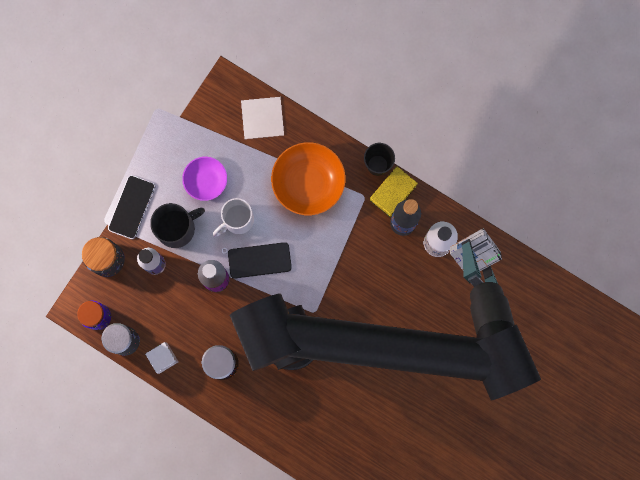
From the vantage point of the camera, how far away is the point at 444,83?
3.617 metres

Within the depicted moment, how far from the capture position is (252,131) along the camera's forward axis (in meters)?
2.693

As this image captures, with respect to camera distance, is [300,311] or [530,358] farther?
[300,311]

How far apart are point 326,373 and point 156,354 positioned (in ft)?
1.271

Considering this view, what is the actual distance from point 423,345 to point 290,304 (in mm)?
642

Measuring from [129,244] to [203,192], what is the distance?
0.209 meters

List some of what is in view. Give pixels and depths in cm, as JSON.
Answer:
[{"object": "jar", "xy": [94, 315], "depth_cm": 254.1}, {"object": "bowl", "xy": [204, 178], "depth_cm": 267.5}]

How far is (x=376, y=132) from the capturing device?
359.5cm

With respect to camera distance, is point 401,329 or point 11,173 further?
point 11,173

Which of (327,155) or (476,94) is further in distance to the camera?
(476,94)

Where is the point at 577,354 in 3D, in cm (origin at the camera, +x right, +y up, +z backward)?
(58.9, -26.2, -262.4)

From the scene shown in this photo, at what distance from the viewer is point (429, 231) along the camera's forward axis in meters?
2.554

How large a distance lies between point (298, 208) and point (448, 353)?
710mm

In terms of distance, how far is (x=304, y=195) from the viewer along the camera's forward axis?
266.9 cm

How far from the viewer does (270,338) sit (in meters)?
2.013

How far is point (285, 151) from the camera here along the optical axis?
2639mm

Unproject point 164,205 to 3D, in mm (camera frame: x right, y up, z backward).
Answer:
(-350, 78, -2579)

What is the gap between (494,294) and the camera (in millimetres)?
2181
